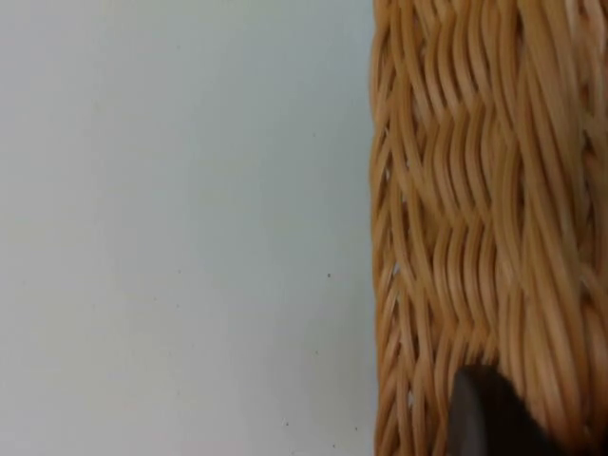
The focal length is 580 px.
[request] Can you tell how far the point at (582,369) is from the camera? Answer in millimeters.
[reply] 95
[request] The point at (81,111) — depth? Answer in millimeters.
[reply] 210
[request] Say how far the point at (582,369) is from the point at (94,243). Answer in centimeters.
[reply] 16.6
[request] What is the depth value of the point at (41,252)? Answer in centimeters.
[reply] 19.9
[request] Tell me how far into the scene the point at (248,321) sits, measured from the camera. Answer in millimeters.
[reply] 226
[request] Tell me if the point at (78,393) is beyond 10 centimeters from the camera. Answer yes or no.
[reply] Yes
